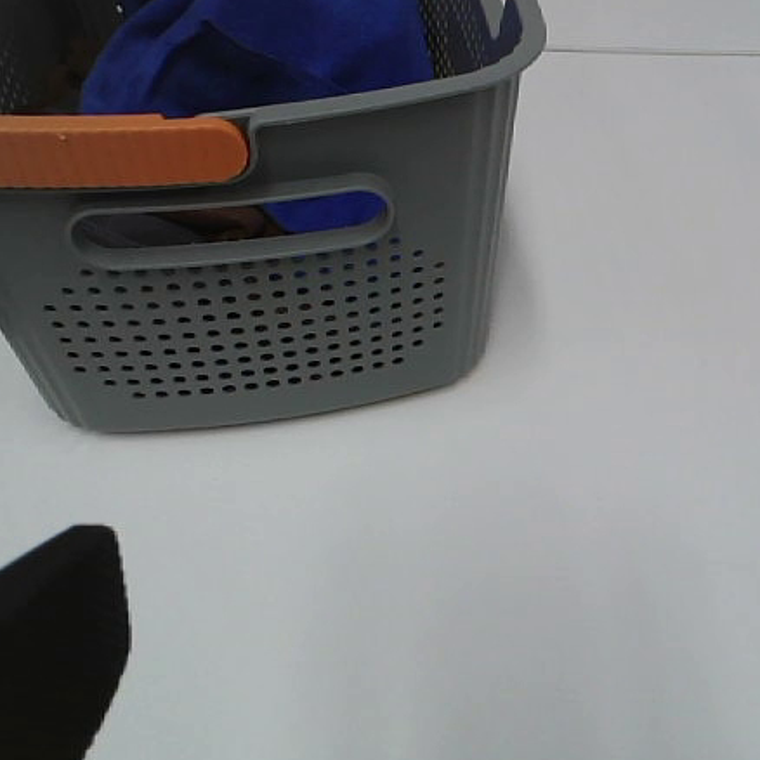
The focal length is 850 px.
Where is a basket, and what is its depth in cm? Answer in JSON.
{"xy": [264, 327], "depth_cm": 38.6}
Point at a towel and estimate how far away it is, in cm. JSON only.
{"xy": [245, 51], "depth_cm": 45.6}
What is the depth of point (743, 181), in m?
0.596
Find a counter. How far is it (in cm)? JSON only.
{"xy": [752, 292], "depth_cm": 52.3}
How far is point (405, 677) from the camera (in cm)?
36.2
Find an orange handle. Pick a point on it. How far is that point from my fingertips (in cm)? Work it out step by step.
Where the fingertips would meet: at (467, 584), depth: about 12.1 cm
Orange handle: at (82, 150), depth: about 29.3 cm
Ahead = object depth - fingertip depth = 29.3 - 12.1 = 17.2 cm
Right of the fingertips: about -13.1 cm
Down from the fingertips: about -10.3 cm
Total distance = sqrt(ahead^2 + right^2 + down^2) = sqrt(17.2^2 + (-13.1)^2 + (-10.3)^2) = 23.9 cm
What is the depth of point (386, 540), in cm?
40.5
